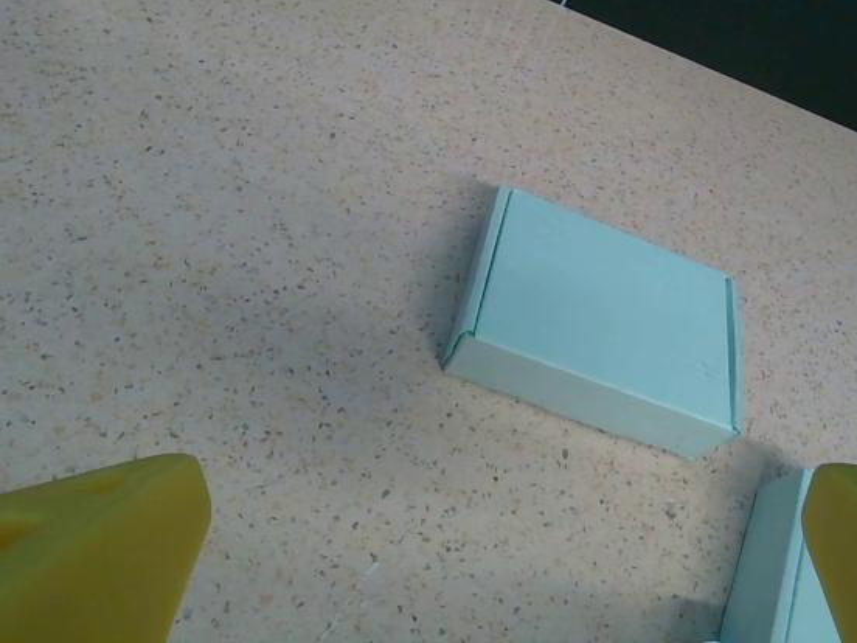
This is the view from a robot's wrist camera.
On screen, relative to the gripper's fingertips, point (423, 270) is higher.
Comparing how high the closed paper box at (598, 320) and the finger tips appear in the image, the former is higher.
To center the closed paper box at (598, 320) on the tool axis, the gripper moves 48mm right and 93mm down.
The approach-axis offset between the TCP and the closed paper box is 201mm.
